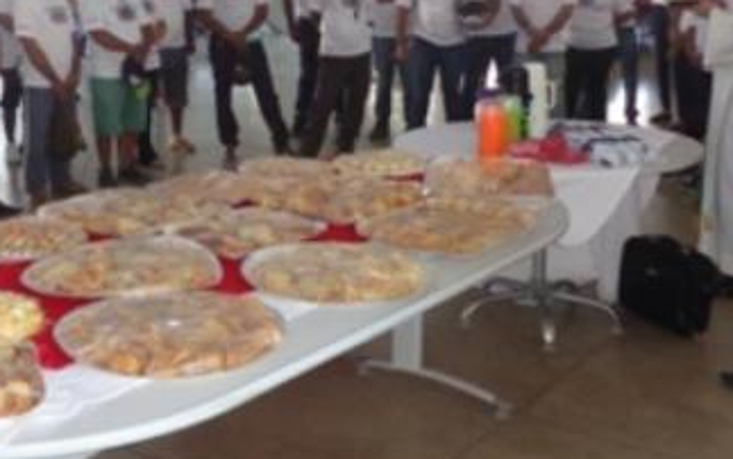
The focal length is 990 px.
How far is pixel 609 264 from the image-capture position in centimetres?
442

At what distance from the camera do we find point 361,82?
7.55 meters

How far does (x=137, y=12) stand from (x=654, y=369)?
420 centimetres

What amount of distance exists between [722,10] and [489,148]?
149cm

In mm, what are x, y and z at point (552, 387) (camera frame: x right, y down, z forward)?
(658, 564, 3645)

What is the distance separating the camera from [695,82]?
24.0 ft

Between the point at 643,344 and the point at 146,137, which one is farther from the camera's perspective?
the point at 146,137

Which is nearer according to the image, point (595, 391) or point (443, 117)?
point (595, 391)

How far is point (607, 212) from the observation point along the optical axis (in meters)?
3.69

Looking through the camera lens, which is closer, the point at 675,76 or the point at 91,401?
the point at 91,401

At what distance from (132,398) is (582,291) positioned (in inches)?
128

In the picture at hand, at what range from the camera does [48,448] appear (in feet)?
4.89

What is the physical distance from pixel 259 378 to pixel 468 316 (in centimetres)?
259

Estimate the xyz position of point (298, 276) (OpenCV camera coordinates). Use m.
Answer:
(-0.15, 0.10, 2.20)

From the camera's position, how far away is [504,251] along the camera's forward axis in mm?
2560

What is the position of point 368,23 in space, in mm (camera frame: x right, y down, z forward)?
(11, -1578, 7647)

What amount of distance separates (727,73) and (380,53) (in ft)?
13.8

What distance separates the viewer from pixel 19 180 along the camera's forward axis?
693 centimetres

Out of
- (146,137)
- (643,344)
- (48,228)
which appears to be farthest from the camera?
(146,137)

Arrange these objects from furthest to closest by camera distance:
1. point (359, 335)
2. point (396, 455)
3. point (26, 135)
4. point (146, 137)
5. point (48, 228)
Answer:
point (146, 137) > point (26, 135) > point (396, 455) > point (48, 228) > point (359, 335)

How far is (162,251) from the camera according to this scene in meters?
2.32

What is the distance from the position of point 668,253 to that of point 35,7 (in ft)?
12.7

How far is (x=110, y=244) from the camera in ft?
7.83
